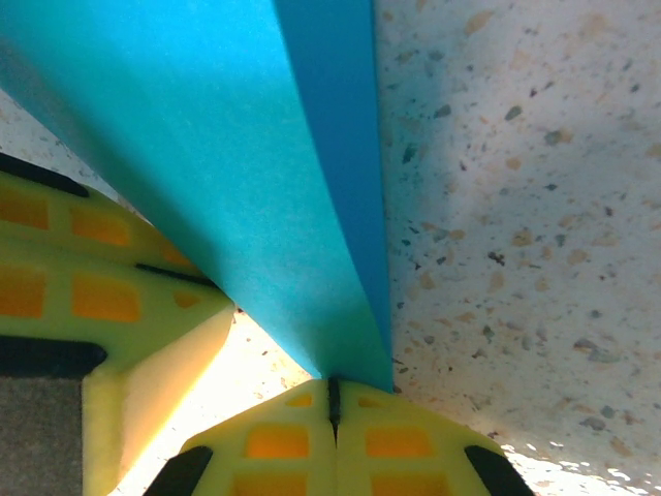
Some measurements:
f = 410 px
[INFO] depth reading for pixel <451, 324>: 74 mm
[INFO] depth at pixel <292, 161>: 60 mm
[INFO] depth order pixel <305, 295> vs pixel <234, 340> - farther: pixel <234, 340>
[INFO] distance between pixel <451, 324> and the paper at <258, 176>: 43 mm
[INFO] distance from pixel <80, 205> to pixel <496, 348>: 82 mm
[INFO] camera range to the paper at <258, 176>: 62 mm
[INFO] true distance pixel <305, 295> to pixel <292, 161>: 27 mm
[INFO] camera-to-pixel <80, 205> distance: 77 mm
